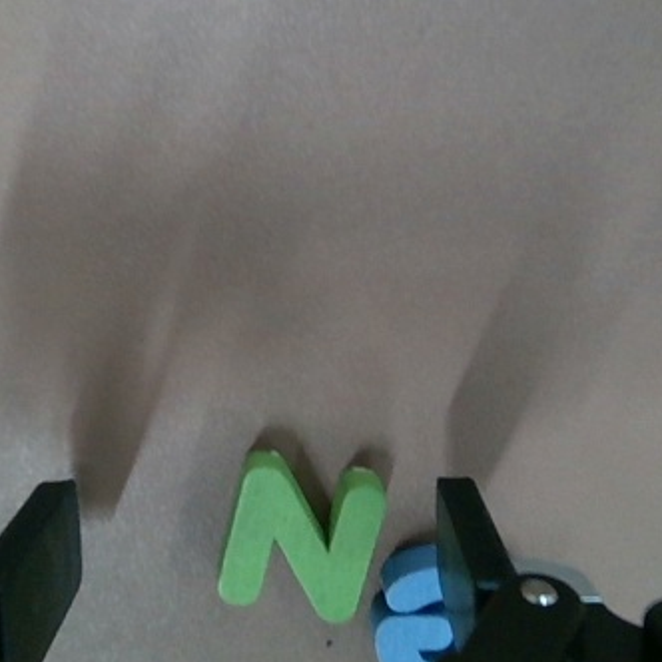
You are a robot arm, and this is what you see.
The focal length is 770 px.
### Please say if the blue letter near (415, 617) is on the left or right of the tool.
right

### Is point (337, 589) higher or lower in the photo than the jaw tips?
lower

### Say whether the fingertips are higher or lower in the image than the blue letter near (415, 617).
higher

